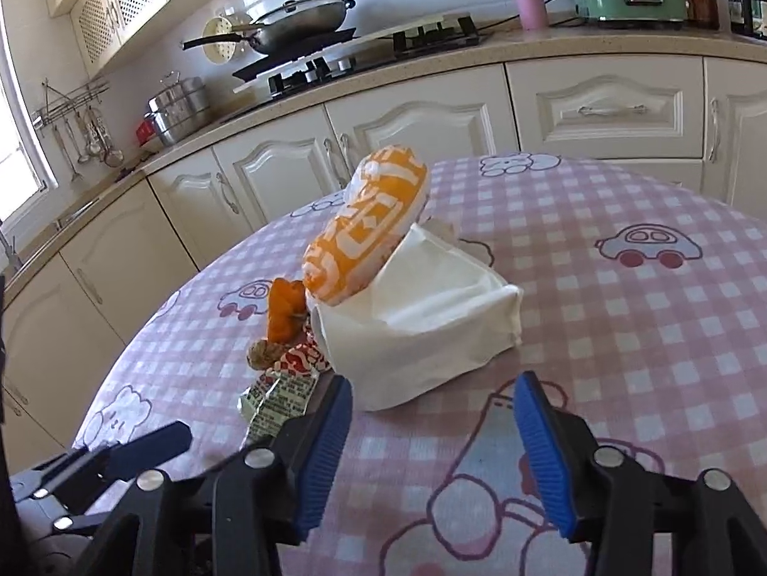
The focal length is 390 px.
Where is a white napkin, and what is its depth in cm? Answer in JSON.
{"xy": [435, 314], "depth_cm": 16.7}
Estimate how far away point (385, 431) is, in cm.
16.8
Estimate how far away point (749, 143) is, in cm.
56.7
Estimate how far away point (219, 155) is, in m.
0.928
